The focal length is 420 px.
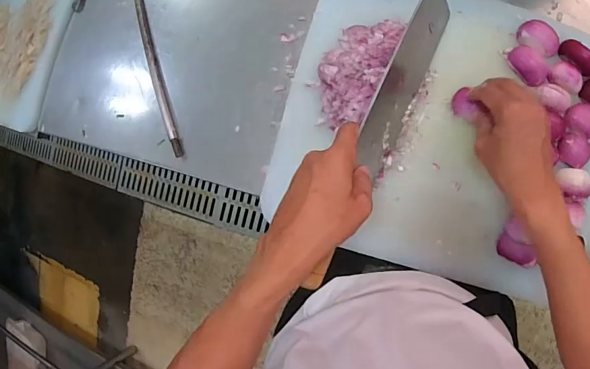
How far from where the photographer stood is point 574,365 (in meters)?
0.291

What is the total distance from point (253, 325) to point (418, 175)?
0.811ft

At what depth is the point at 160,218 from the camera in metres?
1.640

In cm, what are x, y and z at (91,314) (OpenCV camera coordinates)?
(-102.3, 56.3, 177.8)

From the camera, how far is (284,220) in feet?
1.119

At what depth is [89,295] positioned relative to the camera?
1767 mm

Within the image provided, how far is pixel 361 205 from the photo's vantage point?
13.21 inches

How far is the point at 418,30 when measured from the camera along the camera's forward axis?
15.05 inches

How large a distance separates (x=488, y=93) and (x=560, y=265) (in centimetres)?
17.9

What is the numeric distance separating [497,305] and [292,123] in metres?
0.318

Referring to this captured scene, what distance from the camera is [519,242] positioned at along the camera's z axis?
0.392 metres

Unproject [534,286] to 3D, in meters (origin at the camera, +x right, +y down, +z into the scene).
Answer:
(0.266, 0.109, 0.396)

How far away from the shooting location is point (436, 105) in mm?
448

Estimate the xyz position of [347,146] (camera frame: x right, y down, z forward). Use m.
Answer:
(0.043, -0.032, 0.346)

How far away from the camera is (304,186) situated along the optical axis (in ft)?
1.125
